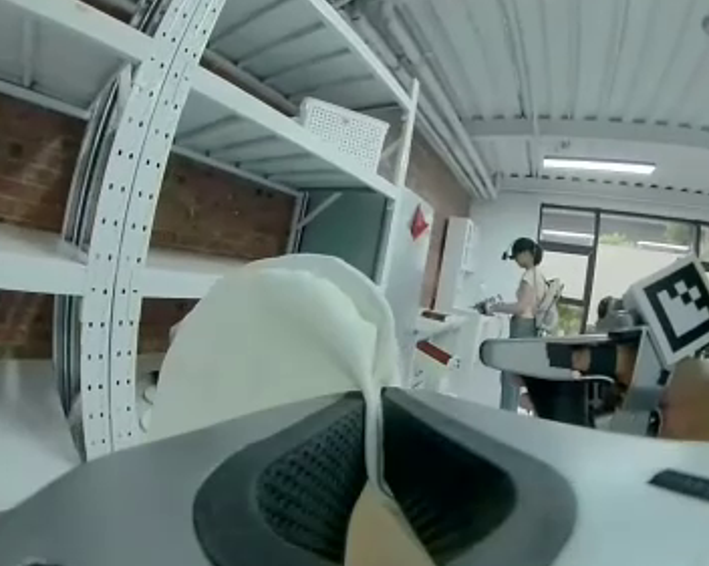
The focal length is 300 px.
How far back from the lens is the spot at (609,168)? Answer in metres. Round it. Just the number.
2.4
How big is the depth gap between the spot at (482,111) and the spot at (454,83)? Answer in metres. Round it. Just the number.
0.4
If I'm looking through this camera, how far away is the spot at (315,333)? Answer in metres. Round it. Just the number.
0.1
